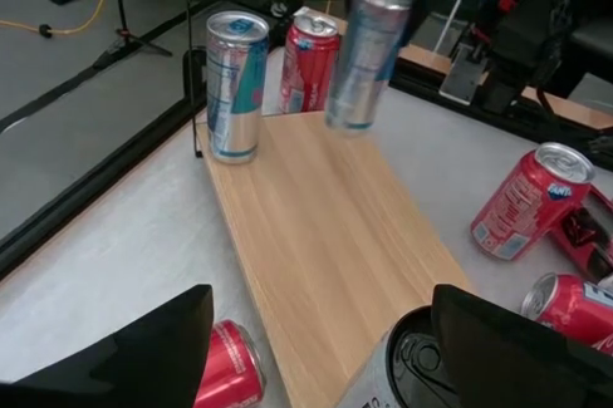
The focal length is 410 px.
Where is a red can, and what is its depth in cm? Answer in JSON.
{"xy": [545, 186], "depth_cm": 36.9}
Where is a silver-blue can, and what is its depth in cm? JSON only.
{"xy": [235, 29], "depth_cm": 33.5}
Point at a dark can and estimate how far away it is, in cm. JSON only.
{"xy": [612, 251], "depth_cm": 40.9}
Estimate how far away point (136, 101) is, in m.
1.952
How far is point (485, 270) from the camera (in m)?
0.440
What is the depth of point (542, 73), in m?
0.552
